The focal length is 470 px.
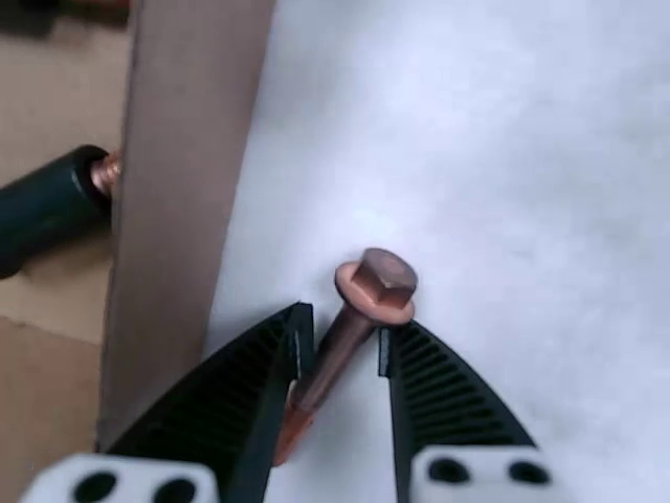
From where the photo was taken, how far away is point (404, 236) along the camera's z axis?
0.122m

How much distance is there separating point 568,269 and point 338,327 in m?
0.060

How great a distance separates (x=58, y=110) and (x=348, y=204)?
78 millimetres

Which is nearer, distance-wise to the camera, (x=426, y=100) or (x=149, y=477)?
(x=149, y=477)

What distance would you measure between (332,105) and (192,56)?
4.0 cm

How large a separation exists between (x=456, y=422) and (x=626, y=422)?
0.072 metres

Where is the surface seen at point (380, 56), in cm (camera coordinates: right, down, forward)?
(1.0, -4.5, 11.0)

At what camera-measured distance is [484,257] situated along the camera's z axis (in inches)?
4.77

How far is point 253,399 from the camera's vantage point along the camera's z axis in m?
0.097

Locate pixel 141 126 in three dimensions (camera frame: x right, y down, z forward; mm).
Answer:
(-31, -20, 76)

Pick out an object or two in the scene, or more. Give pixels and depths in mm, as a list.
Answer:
- cardboard box (179, 189): 94 mm
- white table (503, 157): 113 mm
- copper bolt (361, 304): 115 mm

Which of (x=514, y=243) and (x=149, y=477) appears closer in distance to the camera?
(x=149, y=477)

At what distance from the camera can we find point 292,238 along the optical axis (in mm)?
127

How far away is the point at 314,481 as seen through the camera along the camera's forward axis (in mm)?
150

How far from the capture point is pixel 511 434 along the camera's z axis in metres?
0.085

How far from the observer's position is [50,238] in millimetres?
112

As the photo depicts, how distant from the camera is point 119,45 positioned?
0.114 metres
